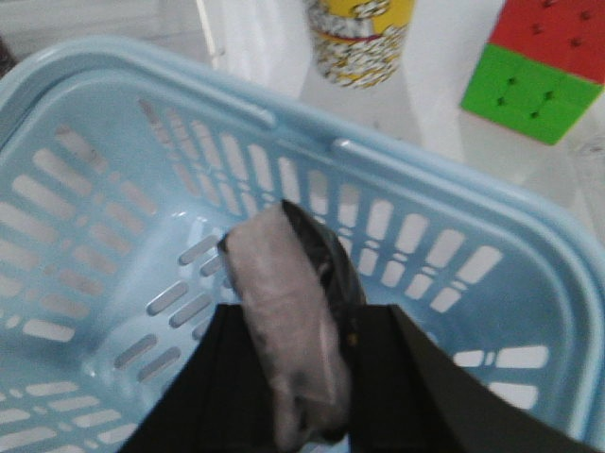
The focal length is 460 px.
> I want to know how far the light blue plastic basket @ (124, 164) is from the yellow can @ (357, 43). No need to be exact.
8 in
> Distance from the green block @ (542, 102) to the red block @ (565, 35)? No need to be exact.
2 in
